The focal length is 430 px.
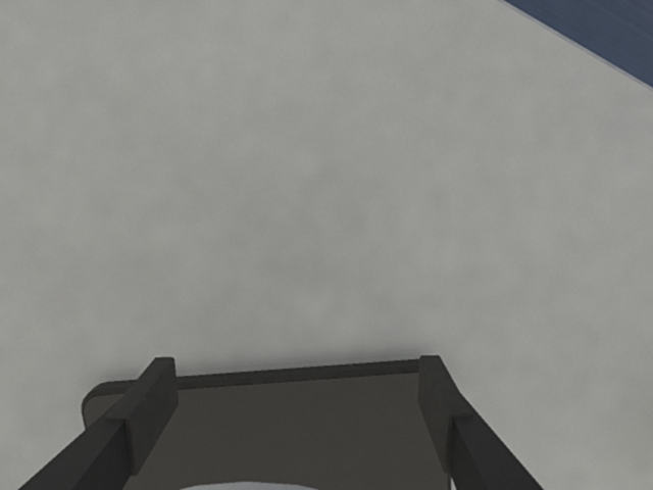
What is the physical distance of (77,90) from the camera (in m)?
0.145

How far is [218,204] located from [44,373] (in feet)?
0.319

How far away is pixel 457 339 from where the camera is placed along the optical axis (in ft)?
0.540

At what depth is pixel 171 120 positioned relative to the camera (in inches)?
5.79

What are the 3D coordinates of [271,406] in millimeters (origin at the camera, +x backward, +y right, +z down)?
(-161, -21, 61)

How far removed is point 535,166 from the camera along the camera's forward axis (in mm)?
151

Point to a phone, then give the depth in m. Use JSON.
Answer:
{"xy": [291, 430], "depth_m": 0.163}

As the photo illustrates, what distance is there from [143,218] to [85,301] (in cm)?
4.0

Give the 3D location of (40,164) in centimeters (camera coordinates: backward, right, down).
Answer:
(-15.0, -10.1, -2.8)

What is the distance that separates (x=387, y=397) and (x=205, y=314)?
0.247ft

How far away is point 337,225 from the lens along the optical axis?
0.508 ft

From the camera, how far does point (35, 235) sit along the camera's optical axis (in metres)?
0.155

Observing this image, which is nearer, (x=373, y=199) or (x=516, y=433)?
(x=373, y=199)

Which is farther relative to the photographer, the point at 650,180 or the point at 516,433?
the point at 516,433

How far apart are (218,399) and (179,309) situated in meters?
0.037

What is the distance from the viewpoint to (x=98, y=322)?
0.162 m

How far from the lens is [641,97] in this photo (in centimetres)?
14.6
